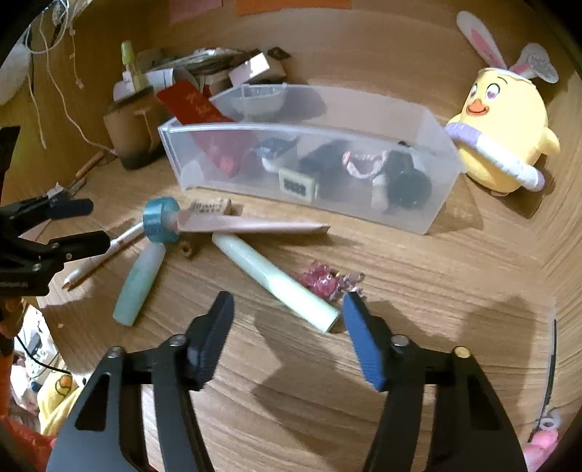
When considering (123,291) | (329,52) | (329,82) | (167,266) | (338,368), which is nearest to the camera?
(338,368)

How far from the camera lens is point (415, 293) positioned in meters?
0.136

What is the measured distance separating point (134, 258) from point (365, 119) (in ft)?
0.998

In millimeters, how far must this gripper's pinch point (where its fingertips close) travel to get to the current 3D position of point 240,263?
45

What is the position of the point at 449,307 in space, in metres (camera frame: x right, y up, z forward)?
(0.117, -0.048, 0.125)

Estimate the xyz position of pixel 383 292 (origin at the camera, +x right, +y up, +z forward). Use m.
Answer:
(0.066, -0.035, 0.140)

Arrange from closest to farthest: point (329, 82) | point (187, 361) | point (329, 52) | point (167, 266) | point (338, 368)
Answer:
1. point (187, 361)
2. point (338, 368)
3. point (167, 266)
4. point (329, 52)
5. point (329, 82)

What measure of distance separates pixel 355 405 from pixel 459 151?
0.298 metres

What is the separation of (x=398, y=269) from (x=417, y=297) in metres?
0.026

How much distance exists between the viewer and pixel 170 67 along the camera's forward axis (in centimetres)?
23.2

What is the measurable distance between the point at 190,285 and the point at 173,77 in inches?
11.93

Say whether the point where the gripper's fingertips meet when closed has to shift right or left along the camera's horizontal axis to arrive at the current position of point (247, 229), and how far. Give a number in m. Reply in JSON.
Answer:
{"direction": "left", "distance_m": 0.029}

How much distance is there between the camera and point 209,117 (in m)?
0.207

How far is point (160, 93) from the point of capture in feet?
0.526

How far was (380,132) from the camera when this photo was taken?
25.0 cm

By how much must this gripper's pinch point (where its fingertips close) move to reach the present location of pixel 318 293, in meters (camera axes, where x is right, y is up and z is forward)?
(0.019, 0.003, 0.010)

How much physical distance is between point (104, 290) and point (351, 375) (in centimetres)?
20.4

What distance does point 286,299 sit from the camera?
0.426 ft

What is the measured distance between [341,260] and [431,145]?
0.508ft

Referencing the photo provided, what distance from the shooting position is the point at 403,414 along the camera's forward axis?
0.040 metres

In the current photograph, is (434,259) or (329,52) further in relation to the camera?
(329,52)

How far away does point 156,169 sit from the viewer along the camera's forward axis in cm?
26.9

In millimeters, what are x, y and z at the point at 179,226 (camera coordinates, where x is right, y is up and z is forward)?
(-82, 11, 159)

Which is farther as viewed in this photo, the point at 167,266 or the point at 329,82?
the point at 329,82

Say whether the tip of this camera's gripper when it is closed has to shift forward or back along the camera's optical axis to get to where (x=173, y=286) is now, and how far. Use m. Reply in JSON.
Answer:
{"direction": "forward", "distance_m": 0.021}

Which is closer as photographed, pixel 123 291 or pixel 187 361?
pixel 187 361

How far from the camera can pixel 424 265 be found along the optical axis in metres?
0.150
